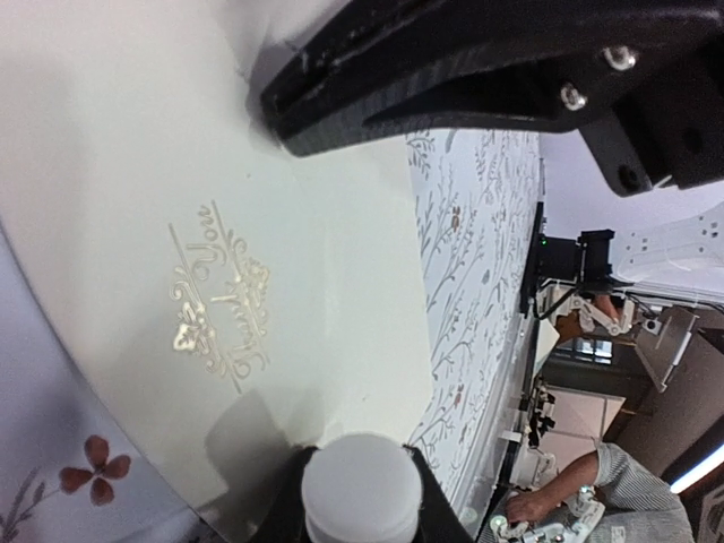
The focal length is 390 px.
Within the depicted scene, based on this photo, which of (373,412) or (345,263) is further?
(373,412)

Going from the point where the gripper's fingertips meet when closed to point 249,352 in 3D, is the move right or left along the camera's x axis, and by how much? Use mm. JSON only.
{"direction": "left", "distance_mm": 22}

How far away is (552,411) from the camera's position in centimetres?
338.4

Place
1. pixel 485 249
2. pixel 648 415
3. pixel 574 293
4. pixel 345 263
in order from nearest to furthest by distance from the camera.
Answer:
pixel 345 263, pixel 485 249, pixel 574 293, pixel 648 415

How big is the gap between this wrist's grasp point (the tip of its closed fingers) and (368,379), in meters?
0.032

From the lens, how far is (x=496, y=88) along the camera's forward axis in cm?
7.6

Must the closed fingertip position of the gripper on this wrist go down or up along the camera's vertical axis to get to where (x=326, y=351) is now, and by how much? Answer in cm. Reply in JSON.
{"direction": "up", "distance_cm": 3.0}

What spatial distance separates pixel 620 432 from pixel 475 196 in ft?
15.498

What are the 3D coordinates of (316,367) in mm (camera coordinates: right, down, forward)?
(-11, 25, 96)

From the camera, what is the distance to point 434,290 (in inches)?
6.54

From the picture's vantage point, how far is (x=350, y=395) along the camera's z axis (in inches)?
4.43

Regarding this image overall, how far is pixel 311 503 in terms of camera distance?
0.046 metres

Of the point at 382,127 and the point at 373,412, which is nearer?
the point at 382,127

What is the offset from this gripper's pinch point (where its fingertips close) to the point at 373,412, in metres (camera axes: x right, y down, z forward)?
(0.005, -0.001, 0.035)

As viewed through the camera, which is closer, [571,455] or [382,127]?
[382,127]

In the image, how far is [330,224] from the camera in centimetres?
9.4

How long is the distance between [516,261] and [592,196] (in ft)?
1.310

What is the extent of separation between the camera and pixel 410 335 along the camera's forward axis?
14.7cm

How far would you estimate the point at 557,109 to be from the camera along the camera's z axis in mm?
75

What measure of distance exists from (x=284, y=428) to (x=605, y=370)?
4412 millimetres

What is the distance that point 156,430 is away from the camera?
56mm

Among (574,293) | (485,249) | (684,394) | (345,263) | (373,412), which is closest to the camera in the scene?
(345,263)

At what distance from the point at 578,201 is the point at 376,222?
2.355 ft

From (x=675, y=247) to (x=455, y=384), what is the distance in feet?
1.035

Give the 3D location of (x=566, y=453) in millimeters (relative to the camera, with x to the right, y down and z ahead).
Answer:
(2062, 1855, 3161)

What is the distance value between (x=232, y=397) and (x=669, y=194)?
2.578 feet

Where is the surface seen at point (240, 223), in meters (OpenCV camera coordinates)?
(-0.022, -0.008, 0.069)
